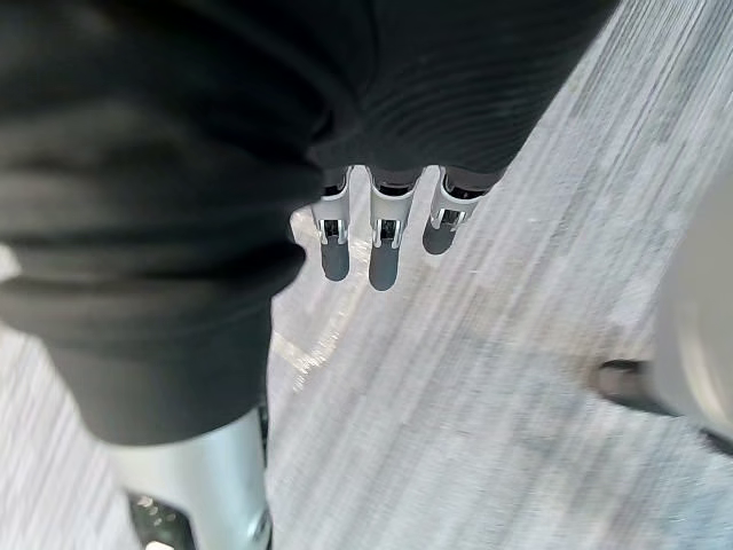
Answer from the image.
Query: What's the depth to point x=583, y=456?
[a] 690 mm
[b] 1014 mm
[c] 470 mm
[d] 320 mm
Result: c
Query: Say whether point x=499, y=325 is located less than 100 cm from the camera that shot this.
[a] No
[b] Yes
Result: b
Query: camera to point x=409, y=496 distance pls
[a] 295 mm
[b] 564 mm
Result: b
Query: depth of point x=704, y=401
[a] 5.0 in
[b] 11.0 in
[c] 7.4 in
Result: c
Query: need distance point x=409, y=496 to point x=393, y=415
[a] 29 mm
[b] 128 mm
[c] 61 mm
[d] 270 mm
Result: b
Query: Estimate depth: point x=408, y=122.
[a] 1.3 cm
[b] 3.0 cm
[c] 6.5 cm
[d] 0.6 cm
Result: c
